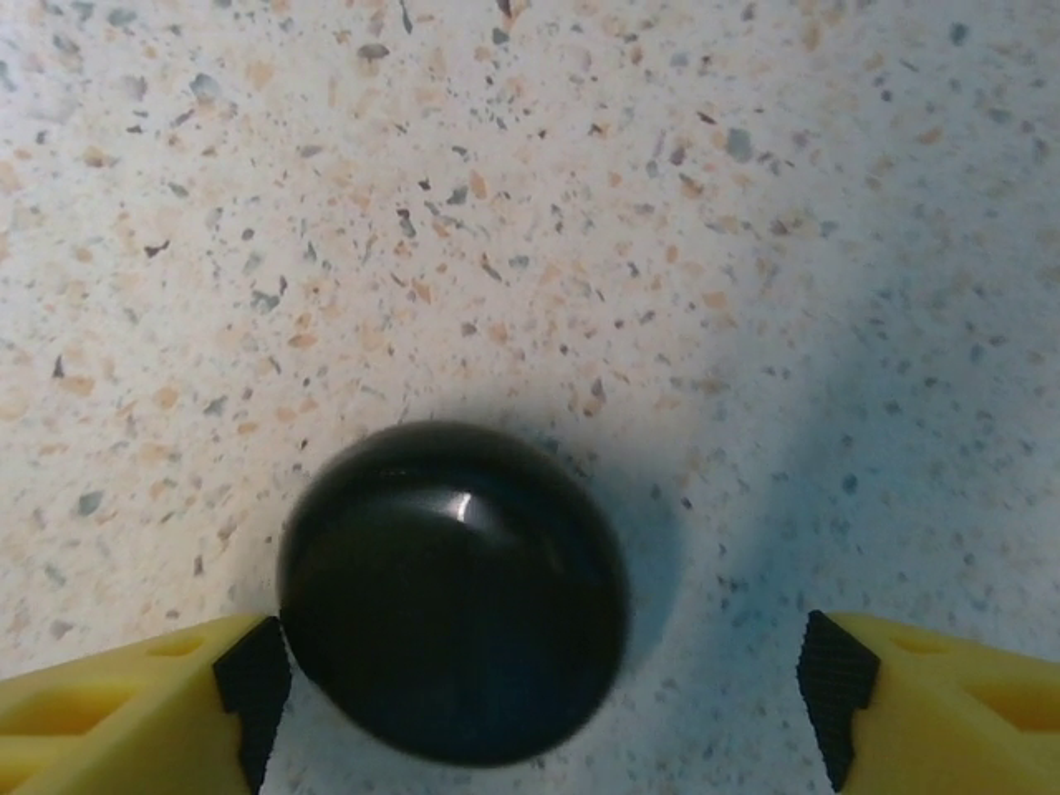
[request] Ignore everything else; how wide is the black disc at x=454, y=608, in cm? No need to be exact. Say it as you would aloud.
[reply] Five centimetres.
